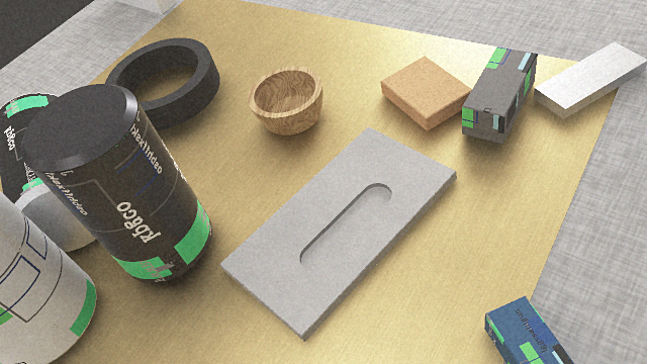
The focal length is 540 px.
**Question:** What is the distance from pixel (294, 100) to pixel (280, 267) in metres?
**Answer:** About 0.163 m.

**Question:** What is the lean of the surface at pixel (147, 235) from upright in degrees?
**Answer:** About 0°.

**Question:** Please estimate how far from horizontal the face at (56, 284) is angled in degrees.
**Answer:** About 90°.

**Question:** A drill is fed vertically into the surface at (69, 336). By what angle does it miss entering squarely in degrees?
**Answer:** About 90°.

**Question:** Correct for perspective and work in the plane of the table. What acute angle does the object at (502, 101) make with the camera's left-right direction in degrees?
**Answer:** About 59°.

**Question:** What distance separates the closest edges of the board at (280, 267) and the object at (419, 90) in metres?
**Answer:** About 0.025 m.

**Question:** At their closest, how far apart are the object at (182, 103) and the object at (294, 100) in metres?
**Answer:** About 0.051 m.

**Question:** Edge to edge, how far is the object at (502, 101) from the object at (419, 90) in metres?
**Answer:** About 0.004 m.

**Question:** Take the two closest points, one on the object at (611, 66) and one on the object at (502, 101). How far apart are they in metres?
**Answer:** About 0.004 m.

